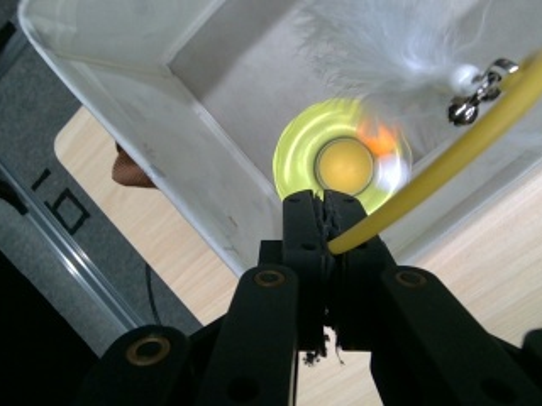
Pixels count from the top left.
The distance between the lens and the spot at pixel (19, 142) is 122.8 centimetres.
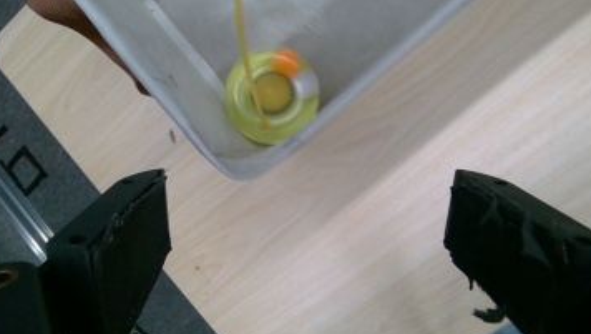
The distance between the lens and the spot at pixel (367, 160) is 38.2 centimetres.
